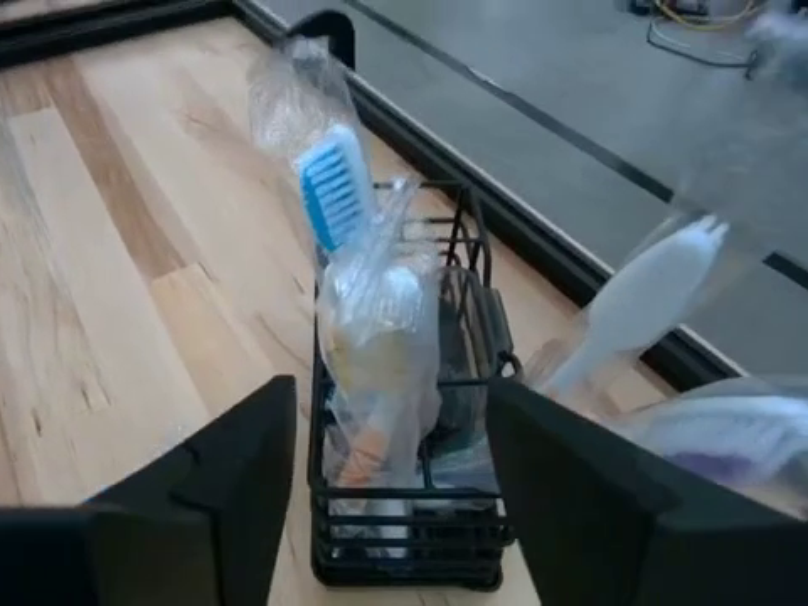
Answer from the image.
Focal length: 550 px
Question: Still short of the blue-bristled brush at (334, 174) after the jaws advance 20 mm straight ahead?
Answer: Yes.

Question: Under 120 mm from my fingertips to the white brush at (731, 436)?
Answer: Yes.

Question: Side offset from my fingertips to the blue-bristled brush at (334, 174) in millimeters?
Answer: Left 12 mm.

Question: How much should the claw move across and up or down to aim at the toothbrush at (645, 297) in millimeters?
Answer: Right 50 mm, up 19 mm.

Question: Along the approach direction, how far must the gripper still advance to reach the toothbrush at (645, 297) in millimeters?
Answer: 6 mm.

Question: Work out whether, in its camera frame, the gripper shifts up or down to point straight at the blue-bristled brush at (334, 174).
Answer: Up.

